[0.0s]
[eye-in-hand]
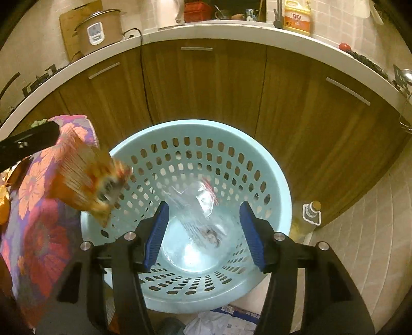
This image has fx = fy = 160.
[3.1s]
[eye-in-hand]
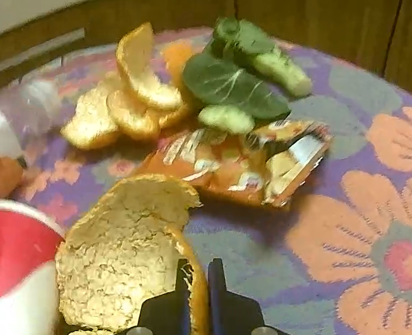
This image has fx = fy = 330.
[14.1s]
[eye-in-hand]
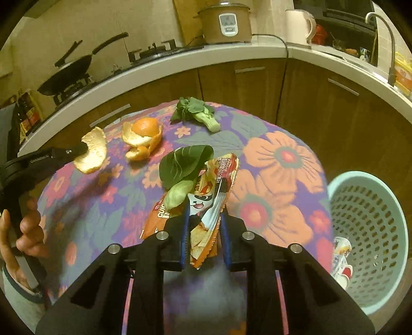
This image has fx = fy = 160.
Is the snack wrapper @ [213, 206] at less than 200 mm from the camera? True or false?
True.

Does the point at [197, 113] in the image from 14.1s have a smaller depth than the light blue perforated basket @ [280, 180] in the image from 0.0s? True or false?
False.

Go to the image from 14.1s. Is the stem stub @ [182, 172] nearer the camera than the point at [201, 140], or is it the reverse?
stem stub @ [182, 172]

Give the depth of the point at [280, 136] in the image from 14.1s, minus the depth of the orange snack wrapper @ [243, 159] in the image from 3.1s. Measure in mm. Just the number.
45

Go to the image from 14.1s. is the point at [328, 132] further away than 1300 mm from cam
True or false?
False.

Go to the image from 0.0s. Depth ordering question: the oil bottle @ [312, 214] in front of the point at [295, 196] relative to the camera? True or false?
True.

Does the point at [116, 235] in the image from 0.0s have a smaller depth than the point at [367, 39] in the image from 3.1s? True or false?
True.

